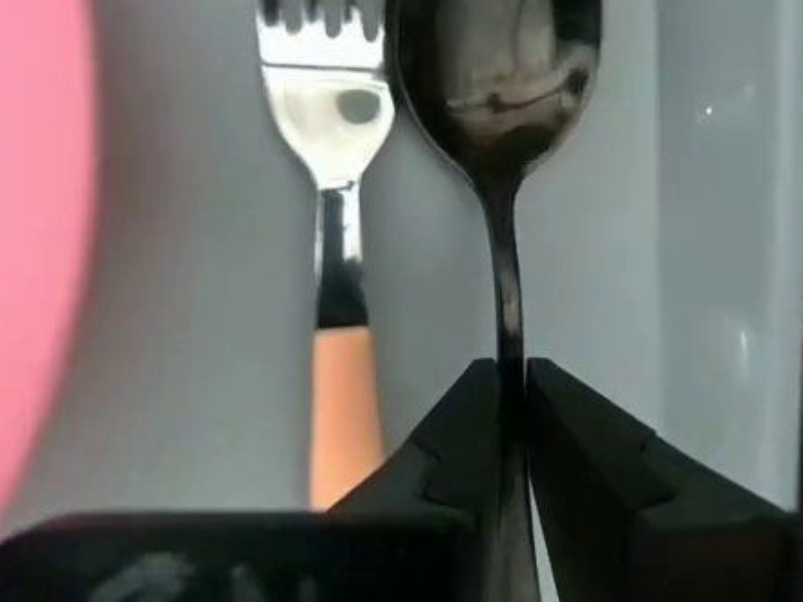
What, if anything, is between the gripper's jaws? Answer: The handle of the dark metal spoon is between the jaws.
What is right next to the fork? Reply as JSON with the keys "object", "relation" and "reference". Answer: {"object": "dark spoon", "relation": "next to", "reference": "fork"}
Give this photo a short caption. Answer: Close-up of cutlery on grey
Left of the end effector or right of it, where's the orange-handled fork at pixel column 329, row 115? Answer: Left
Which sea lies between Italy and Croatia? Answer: The Adriatic Sea
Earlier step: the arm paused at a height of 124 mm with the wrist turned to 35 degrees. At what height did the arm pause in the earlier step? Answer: The arm paused at a height of 124 mm.
